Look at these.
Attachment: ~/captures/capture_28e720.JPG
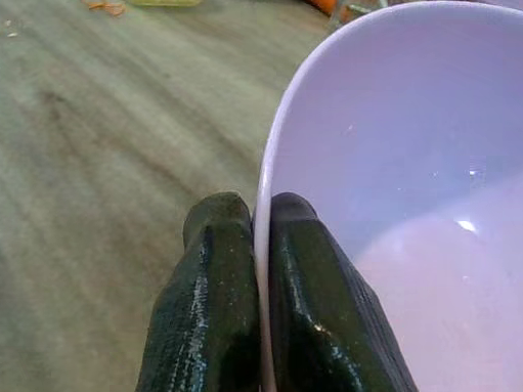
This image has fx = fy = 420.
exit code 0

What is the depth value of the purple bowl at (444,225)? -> about 144 mm
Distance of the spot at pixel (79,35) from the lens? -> about 299 mm
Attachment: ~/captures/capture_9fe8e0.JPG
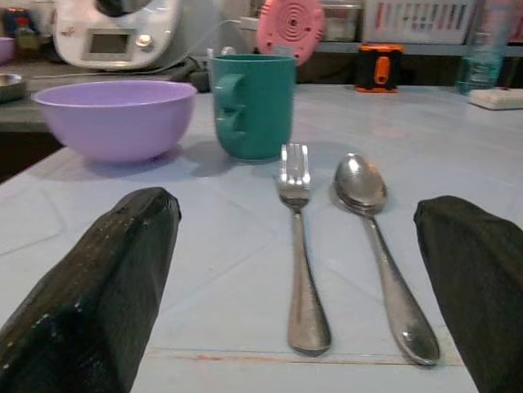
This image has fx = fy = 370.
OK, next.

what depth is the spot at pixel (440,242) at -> about 89 mm
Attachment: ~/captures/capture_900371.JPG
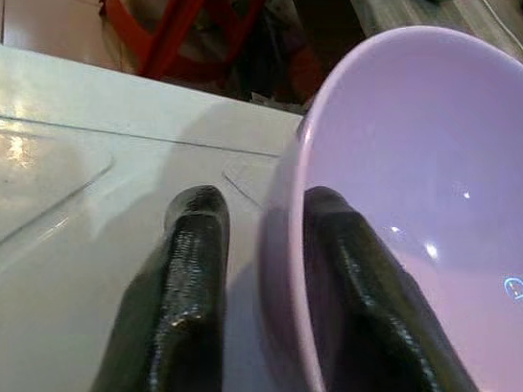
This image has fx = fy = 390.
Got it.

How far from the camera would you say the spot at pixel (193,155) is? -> about 140 mm
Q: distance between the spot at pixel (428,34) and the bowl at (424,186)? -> about 62 mm
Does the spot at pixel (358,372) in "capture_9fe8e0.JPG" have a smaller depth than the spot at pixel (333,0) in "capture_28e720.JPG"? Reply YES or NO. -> YES
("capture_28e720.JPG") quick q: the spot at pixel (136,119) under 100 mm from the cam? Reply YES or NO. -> NO
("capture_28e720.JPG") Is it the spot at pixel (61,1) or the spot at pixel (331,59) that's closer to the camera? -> the spot at pixel (331,59)
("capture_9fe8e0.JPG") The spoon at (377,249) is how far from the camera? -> about 234 mm
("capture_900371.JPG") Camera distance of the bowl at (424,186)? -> about 153 mm
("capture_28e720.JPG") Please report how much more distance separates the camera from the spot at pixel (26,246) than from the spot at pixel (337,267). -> about 85 mm
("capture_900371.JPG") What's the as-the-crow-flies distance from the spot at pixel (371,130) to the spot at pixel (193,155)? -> about 62 mm
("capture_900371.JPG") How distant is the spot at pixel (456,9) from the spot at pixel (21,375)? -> about 493 mm
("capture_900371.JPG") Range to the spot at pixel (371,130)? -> about 131 mm
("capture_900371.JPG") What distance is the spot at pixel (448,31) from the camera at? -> about 115 mm
